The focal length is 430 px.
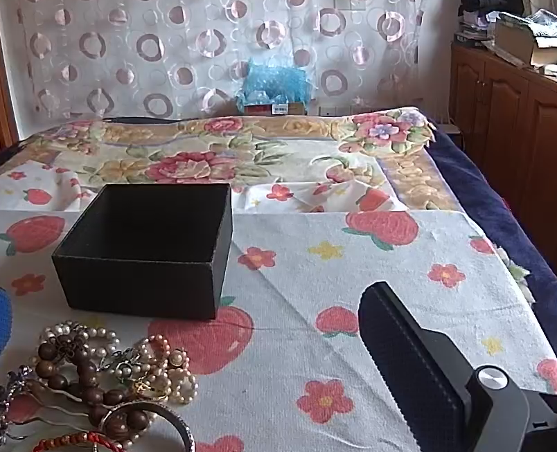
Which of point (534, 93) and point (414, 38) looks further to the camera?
point (414, 38)

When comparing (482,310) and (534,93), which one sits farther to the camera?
(534,93)

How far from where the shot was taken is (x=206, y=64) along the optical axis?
6.725 ft

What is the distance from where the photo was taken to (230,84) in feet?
6.952

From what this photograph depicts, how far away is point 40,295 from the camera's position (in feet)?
1.107

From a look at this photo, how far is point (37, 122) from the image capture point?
2137 millimetres

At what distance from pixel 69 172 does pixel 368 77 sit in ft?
5.177

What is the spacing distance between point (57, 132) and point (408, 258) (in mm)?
1390

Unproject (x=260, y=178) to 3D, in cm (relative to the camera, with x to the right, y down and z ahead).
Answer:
(-4.8, -12.8, 116.3)

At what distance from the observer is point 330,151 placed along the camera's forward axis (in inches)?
51.89

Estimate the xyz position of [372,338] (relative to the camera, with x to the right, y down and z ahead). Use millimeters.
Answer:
(25, 29, 107)

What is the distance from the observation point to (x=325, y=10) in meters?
1.942

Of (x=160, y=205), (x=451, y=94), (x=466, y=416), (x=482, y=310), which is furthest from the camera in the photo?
(x=451, y=94)

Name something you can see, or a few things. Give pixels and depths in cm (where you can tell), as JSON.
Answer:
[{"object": "floral bedspread", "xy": [224, 160], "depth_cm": 127.2}, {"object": "open black box", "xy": [151, 250]}, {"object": "purple hairpin", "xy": [5, 397], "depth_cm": 22.5}]

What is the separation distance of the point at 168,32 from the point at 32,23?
2.582 feet

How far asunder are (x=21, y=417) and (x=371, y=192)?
0.811m

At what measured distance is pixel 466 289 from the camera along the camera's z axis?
349mm

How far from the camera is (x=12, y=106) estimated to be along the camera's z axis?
6.746ft
